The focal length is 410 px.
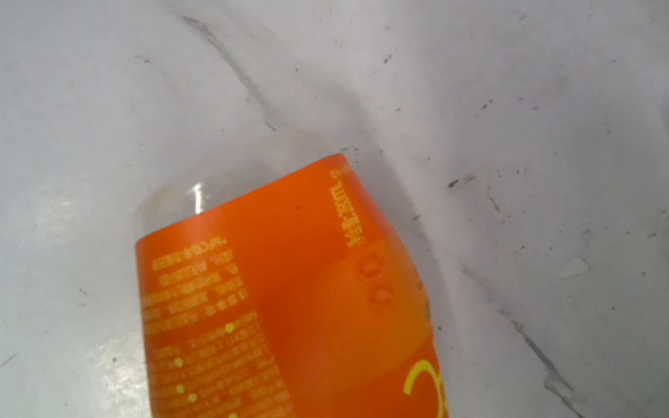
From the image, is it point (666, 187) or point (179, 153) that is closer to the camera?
point (179, 153)

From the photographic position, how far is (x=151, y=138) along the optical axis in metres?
0.136

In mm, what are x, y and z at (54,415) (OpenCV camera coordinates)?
(-96, 66, 128)

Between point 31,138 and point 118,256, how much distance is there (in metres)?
0.047

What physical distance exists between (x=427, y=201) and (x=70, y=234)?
12.5cm

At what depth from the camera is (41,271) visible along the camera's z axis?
12.9 centimetres

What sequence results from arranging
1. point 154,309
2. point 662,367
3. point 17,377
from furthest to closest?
point 662,367
point 17,377
point 154,309

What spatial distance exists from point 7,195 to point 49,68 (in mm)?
42

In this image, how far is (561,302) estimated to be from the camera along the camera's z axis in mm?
157

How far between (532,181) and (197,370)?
0.130 m

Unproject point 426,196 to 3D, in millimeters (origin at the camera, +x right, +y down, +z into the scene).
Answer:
(32, -4, 151)

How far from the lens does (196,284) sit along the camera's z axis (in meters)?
0.091

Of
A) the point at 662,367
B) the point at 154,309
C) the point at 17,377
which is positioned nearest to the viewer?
the point at 154,309

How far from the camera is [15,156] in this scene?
129 millimetres

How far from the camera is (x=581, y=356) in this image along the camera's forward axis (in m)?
0.158

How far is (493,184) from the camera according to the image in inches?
6.08

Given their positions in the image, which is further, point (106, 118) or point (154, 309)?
point (106, 118)

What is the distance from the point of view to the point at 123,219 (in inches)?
5.26

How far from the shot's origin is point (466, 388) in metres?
0.151

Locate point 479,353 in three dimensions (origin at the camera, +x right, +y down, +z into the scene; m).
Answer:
(0.052, 0.049, 0.152)

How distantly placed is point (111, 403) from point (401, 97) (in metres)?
0.142

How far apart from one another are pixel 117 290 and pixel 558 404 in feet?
0.535
